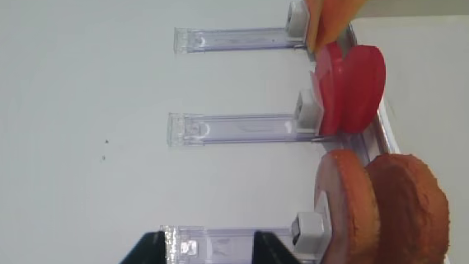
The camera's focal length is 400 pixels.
Along the tool axis, the tray seen at column 428, row 73 sits beyond the tool tip by 32.8 cm.
The lateral move that lines the hand up with the tray seen at column 428, row 73 is 23.7 cm to the right.
